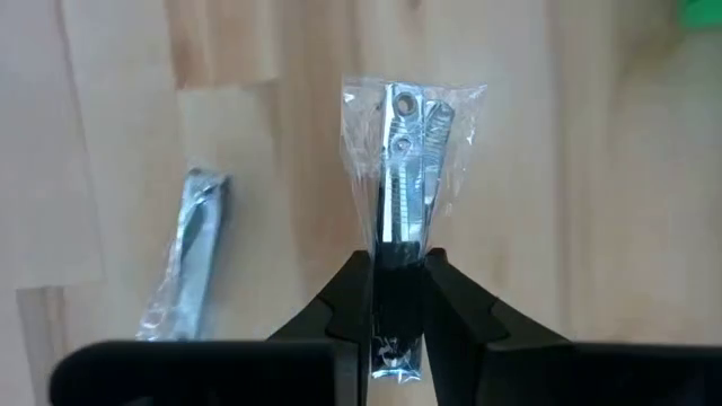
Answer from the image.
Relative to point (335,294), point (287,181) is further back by 79 millimeters.
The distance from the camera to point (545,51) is 146 millimeters.
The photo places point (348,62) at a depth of 149 millimeters.
